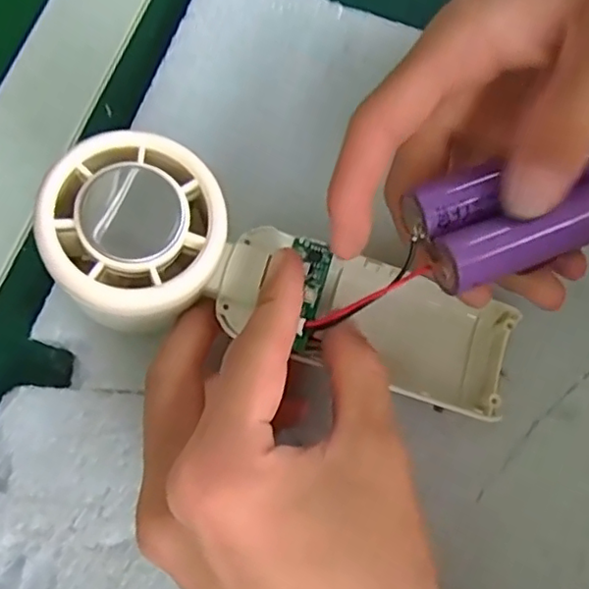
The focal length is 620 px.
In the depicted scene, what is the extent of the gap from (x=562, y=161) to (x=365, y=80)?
4.14 inches

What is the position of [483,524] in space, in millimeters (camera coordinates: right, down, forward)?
(67, 82, 221)

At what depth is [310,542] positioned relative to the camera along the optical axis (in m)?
0.15

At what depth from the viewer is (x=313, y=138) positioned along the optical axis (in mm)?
250

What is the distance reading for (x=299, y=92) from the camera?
253mm

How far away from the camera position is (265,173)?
0.821 ft

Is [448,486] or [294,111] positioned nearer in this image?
[448,486]

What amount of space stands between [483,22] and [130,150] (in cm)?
10.9

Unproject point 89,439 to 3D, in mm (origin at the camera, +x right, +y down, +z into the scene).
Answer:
(-73, 52, 221)

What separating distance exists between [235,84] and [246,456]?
0.16m

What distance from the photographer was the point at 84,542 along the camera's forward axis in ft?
0.71

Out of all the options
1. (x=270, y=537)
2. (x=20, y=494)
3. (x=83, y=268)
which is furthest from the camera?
(x=20, y=494)

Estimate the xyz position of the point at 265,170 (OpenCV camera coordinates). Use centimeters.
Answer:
(-1.2, -5.0, 25.0)

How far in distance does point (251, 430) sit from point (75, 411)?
0.09 metres

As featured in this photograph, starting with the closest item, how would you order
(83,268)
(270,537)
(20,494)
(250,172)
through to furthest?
(270,537) < (83,268) < (20,494) < (250,172)

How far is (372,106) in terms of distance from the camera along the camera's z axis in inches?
7.15

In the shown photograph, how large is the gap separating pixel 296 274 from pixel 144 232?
55 millimetres

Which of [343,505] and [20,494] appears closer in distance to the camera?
[343,505]

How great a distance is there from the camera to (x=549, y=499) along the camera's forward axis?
223mm

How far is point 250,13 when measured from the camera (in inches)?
10.23

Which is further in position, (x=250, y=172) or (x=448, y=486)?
(x=250, y=172)

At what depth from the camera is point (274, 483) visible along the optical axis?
0.16 m

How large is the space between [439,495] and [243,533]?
98 millimetres
